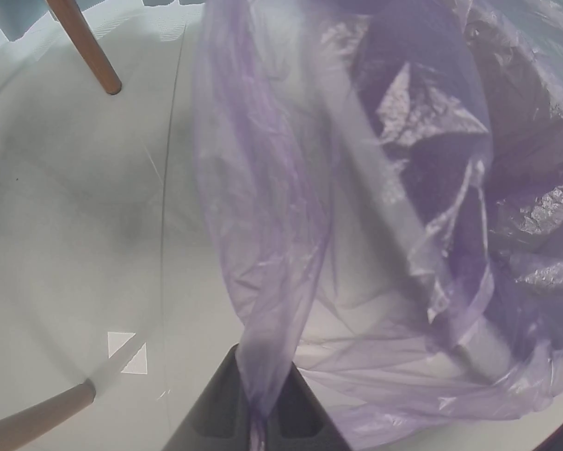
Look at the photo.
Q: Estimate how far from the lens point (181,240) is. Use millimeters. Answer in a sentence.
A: From where the picture was taken, point (181,240) is about 261 millimeters away.
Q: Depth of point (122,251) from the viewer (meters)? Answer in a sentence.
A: The estimated depth of point (122,251) from the camera is 0.242 meters.
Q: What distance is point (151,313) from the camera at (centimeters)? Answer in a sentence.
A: Point (151,313) has a depth from the camera of 23.7 centimeters.
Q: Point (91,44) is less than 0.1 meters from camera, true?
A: nope
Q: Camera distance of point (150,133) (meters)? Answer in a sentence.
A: Point (150,133) sits 0.276 meters from the camera.
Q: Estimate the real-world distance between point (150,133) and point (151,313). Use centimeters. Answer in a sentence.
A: The distance separating point (150,133) and point (151,313) is roughly 23.1 centimeters.
